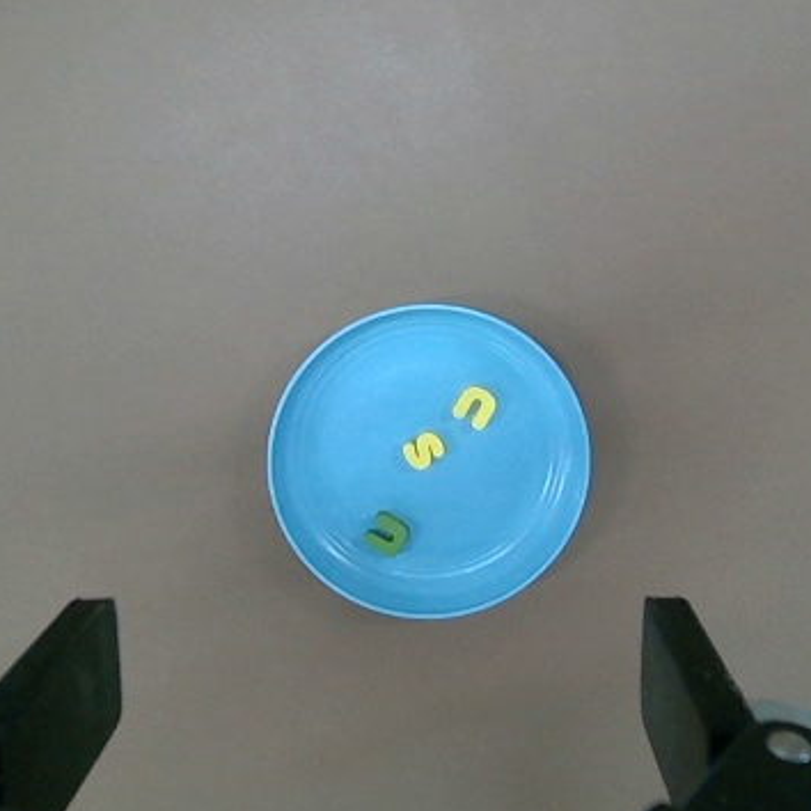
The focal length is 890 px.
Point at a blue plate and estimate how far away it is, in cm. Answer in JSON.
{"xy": [486, 509], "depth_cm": 56.6}
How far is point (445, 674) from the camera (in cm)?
58.3
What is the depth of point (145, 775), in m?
0.58
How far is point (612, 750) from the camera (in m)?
0.59
